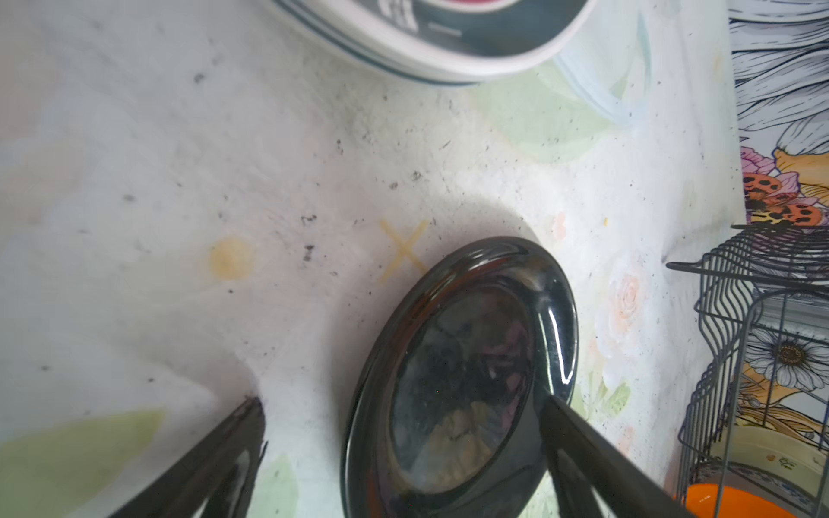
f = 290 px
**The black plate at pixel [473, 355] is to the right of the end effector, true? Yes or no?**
Yes.

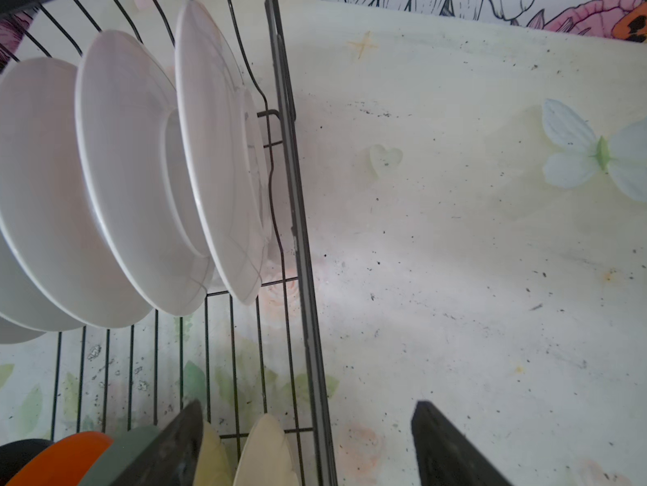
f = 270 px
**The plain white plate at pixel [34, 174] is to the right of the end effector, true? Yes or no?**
No.

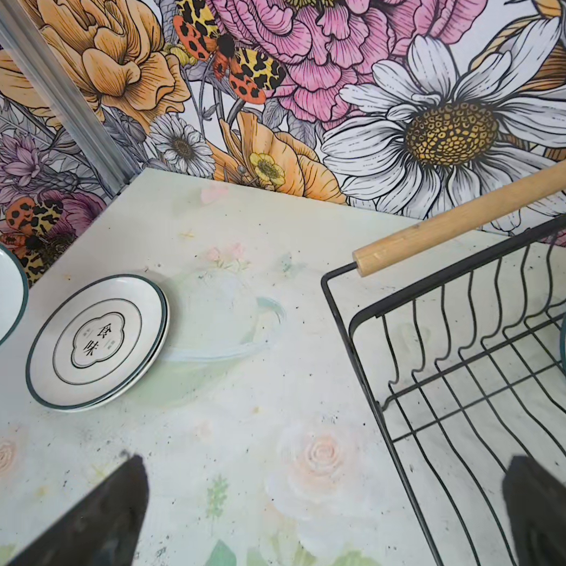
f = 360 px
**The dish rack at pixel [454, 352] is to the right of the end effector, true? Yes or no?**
Yes.

